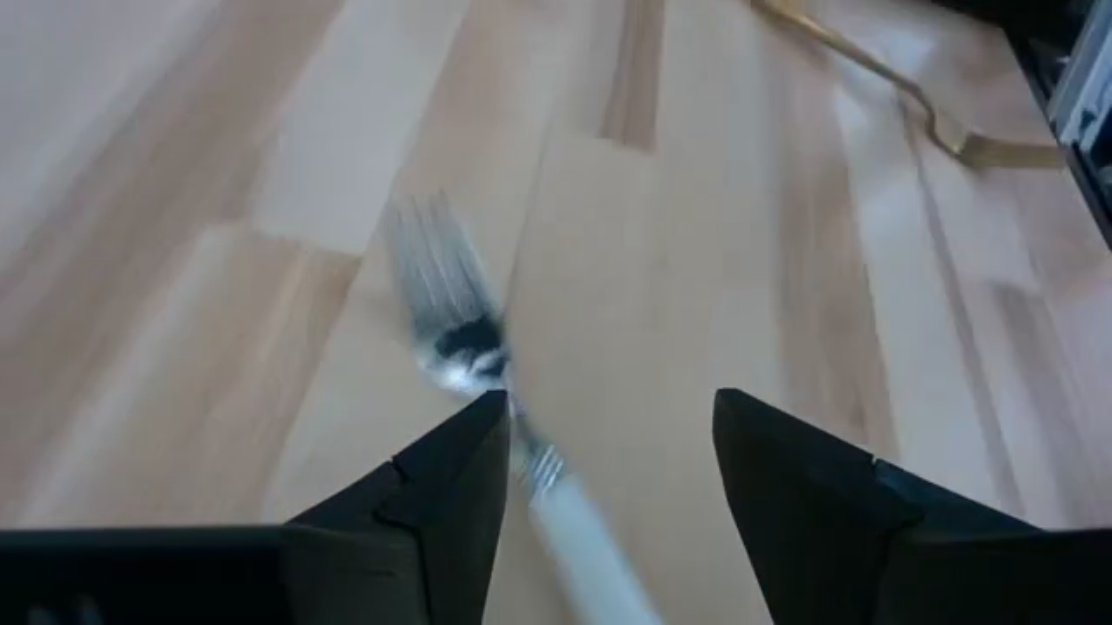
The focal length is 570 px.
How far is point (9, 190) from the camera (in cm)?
15.2
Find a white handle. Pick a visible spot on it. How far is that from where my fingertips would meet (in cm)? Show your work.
Where the fingertips would meet: at (613, 416), depth: about 11.0 cm
White handle: at (600, 578), depth: about 13.9 cm
Forward = object depth - fingertip depth = 13.9 - 11.0 = 2.9 cm
Right of the fingertips: about -0.1 cm
Down from the fingertips: about 4.5 cm
Distance = sqrt(forward^2 + right^2 + down^2) = sqrt(2.9^2 + (-0.1)^2 + 4.5^2) = 5.4 cm
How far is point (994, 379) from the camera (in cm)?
20.5
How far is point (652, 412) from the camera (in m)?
0.165
